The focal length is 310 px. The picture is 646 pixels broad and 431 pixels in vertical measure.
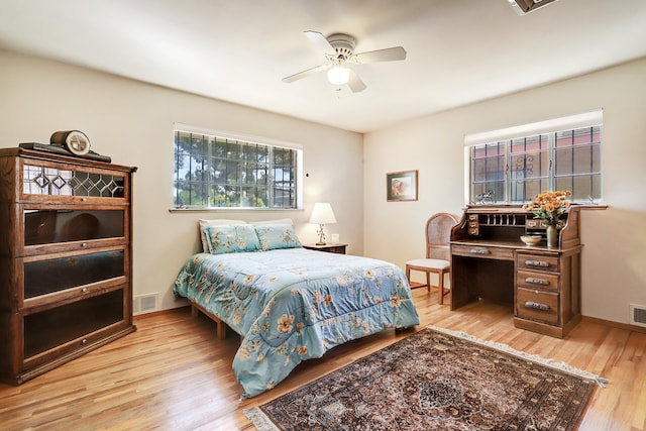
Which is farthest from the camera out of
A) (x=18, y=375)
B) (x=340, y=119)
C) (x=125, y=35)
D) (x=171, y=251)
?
(x=340, y=119)

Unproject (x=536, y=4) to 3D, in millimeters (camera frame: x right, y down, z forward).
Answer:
(1358, -1342, 1970)

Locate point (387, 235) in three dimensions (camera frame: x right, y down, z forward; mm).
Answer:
(1050, 331, 5070)

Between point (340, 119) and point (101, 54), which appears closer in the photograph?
point (101, 54)

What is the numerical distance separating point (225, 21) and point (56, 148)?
1535 mm

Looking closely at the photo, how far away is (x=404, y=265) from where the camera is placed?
4773mm

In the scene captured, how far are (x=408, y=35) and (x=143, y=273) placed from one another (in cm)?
337

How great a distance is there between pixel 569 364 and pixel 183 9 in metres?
3.67

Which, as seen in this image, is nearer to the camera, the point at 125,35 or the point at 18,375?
the point at 18,375

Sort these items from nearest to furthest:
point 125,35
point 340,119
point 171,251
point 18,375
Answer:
point 18,375
point 125,35
point 171,251
point 340,119

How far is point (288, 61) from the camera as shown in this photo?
281cm

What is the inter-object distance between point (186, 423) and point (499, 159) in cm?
406

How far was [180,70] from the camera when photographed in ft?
9.78

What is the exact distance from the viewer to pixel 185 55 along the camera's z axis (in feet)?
8.82

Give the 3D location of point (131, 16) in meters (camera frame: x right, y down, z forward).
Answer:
(-1.33, -1.38, 2.16)

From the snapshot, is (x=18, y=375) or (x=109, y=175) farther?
(x=109, y=175)

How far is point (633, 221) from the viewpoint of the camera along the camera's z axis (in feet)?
9.42

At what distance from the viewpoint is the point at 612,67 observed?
2.95 m

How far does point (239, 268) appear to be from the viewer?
2611mm

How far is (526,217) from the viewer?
328 centimetres

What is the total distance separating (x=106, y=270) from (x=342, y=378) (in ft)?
7.10

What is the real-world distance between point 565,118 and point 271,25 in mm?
3130

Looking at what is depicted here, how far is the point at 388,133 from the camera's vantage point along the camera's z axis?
5039 mm
